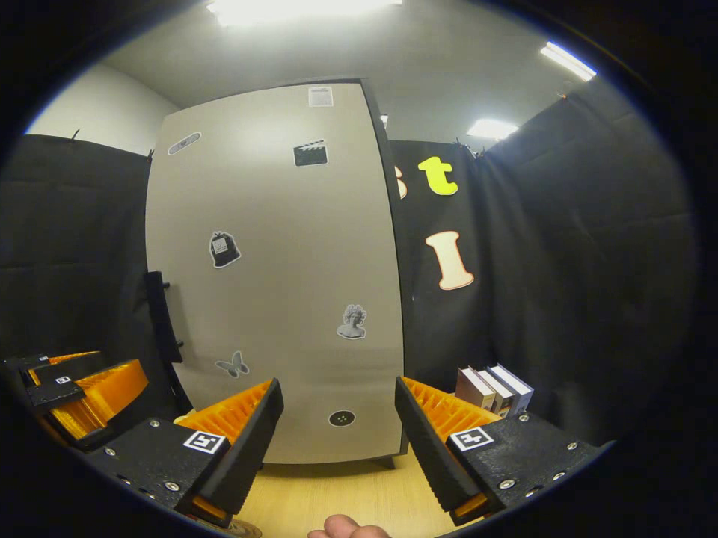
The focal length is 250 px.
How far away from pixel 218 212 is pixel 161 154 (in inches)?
7.70

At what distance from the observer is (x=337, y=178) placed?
0.30m

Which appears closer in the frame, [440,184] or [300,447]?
[300,447]

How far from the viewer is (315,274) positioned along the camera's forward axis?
303 mm

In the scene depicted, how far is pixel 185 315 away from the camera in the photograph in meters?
0.28

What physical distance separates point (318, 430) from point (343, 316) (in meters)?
0.25

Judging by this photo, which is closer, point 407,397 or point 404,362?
point 407,397

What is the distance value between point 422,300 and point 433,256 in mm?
228

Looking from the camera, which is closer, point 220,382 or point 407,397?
point 407,397

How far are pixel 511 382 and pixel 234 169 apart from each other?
675 mm

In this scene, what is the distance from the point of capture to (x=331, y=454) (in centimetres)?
32.4

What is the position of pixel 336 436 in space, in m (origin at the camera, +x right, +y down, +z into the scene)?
(-0.030, 0.338, 0.324)

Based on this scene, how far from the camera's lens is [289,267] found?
0.980ft

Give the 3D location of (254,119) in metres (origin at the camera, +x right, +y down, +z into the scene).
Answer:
(-0.153, -0.264, 0.273)

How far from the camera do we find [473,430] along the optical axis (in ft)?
0.21

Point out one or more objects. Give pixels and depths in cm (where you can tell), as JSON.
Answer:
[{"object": "cabinet door", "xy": [277, 269], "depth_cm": 29.7}, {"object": "black handle", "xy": [160, 317]}]

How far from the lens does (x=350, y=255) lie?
0.31 m

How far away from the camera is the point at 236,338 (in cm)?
29.5
